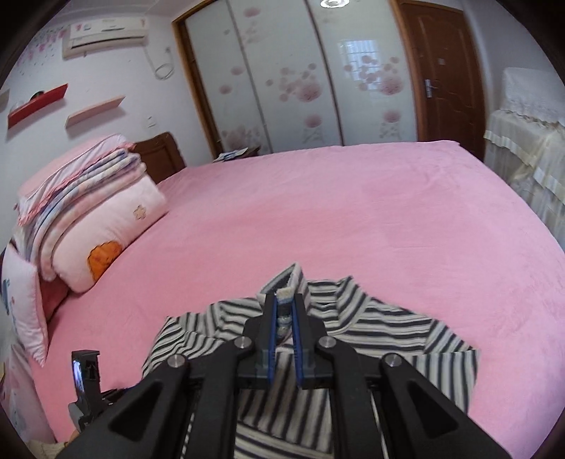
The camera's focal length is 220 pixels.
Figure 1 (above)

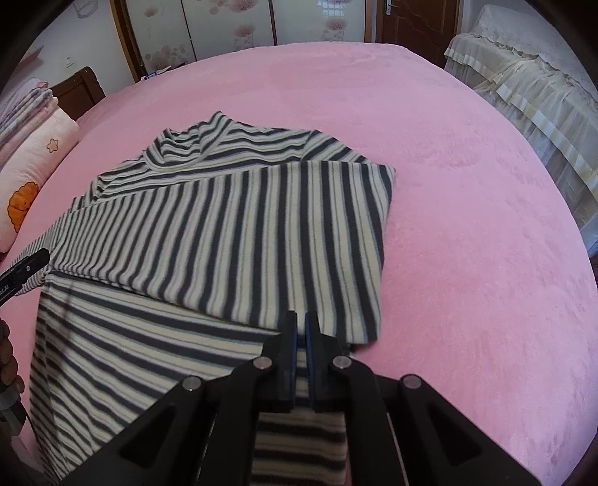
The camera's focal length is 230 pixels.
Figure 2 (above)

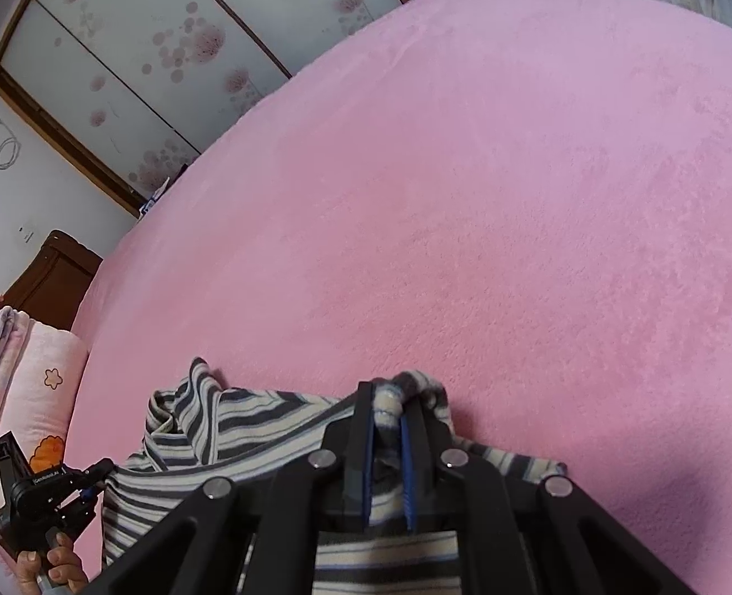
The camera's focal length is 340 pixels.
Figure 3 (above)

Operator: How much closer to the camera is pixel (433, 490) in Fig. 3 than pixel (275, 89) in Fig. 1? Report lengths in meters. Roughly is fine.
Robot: 1.5
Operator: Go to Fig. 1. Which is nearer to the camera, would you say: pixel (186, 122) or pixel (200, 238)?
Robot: pixel (200, 238)
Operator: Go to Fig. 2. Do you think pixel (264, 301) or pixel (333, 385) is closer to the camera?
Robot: pixel (333, 385)
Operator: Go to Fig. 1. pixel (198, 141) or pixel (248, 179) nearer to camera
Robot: pixel (248, 179)
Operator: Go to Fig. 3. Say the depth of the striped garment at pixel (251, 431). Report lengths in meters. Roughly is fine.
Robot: 0.2
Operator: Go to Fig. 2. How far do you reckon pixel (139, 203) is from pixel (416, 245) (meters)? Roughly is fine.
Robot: 0.3
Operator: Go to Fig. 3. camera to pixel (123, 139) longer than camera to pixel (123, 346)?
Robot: Yes.
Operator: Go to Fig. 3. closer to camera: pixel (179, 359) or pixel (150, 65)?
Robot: pixel (179, 359)
